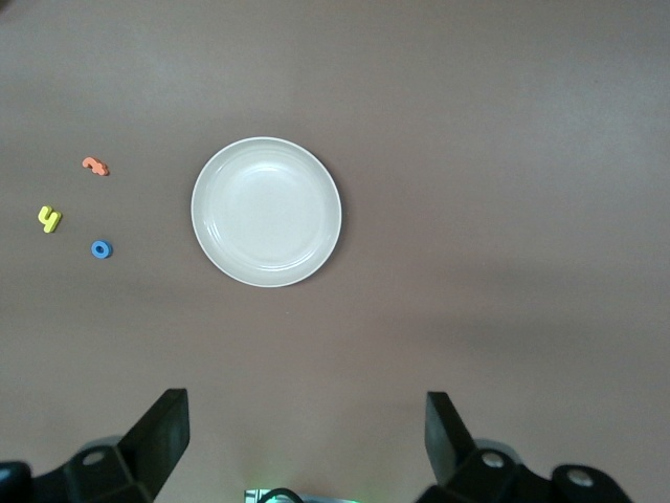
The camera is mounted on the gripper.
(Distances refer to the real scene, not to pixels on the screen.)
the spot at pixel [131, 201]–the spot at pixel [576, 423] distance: 28.8 inches
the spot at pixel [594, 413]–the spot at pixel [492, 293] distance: 9.9 inches
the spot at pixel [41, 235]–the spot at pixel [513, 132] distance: 26.3 inches
